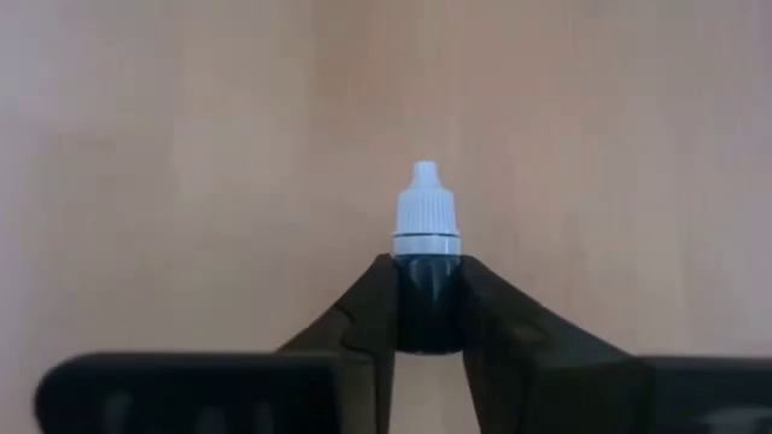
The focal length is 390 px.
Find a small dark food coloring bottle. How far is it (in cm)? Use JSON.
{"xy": [427, 240], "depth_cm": 9.3}
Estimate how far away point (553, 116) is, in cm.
14.0
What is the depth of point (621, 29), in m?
0.148
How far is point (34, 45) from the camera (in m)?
0.126
